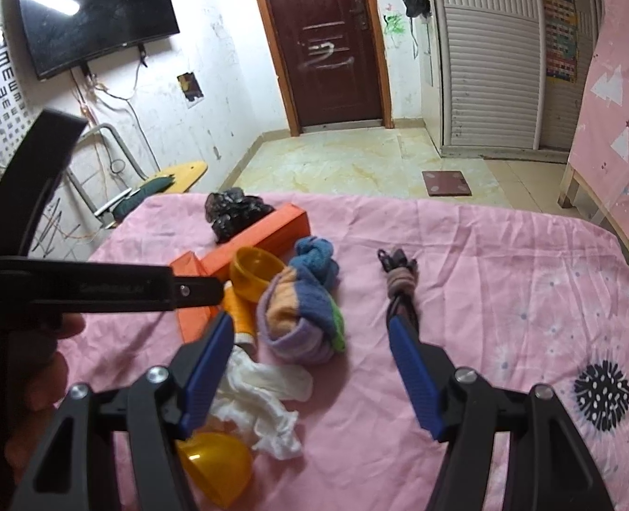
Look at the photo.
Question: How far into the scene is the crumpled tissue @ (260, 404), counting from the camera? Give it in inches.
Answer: 5.2 in

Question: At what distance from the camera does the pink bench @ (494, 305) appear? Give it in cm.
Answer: 16.1 cm

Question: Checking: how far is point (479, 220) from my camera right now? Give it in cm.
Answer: 20.5 cm

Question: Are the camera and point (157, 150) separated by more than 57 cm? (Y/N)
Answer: Y

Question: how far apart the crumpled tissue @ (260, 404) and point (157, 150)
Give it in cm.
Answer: 147.3 cm

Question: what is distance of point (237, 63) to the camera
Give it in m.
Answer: 1.999 m

